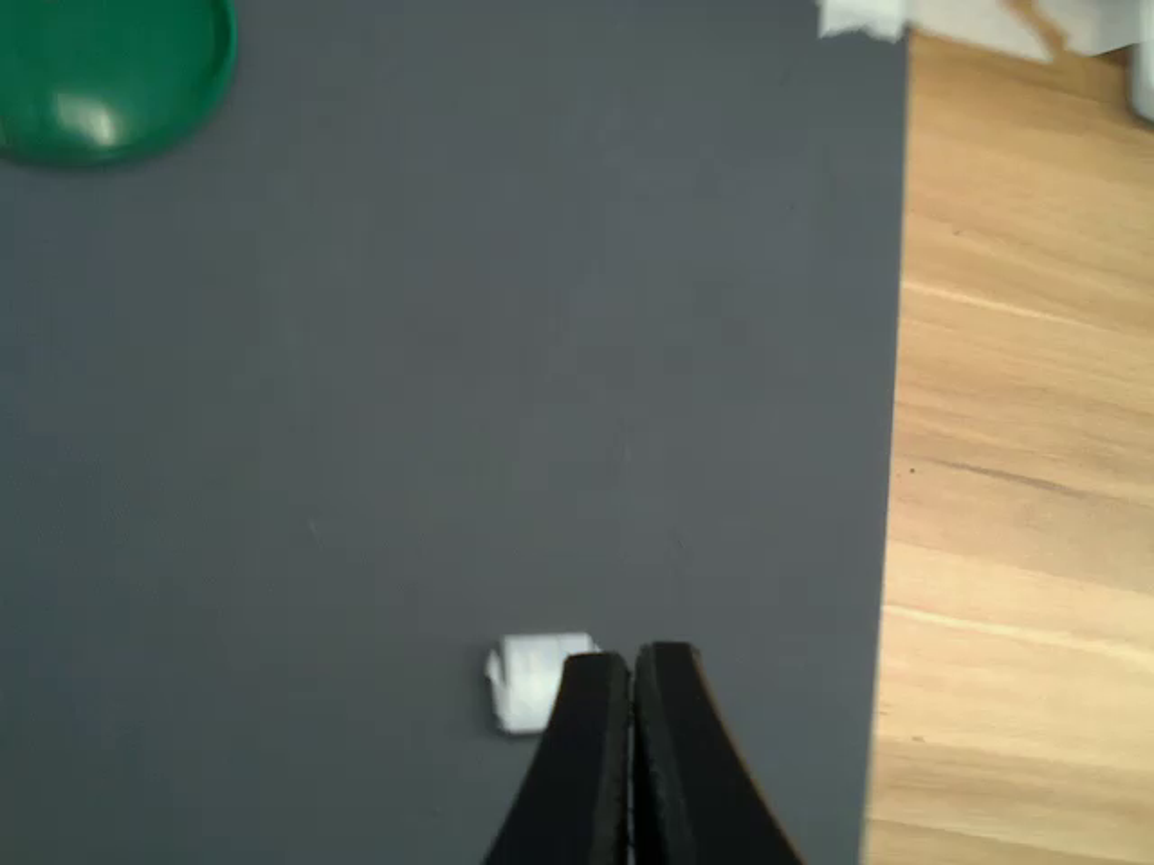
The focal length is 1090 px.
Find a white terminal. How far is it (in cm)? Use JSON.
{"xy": [534, 680], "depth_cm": 28.6}
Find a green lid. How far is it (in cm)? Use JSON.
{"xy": [110, 74], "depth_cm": 31.4}
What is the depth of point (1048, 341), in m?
0.372
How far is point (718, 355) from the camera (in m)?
0.338
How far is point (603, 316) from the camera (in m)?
0.333
